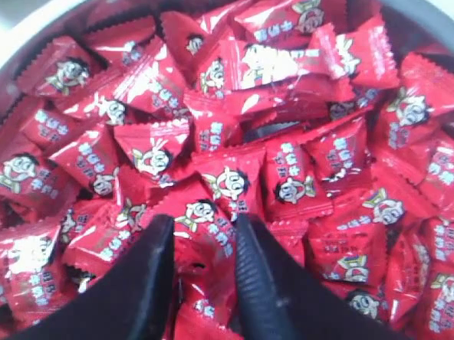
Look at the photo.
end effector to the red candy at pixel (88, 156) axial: 4.1 cm
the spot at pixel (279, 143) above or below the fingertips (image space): above
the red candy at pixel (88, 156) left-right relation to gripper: left
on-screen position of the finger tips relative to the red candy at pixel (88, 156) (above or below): below
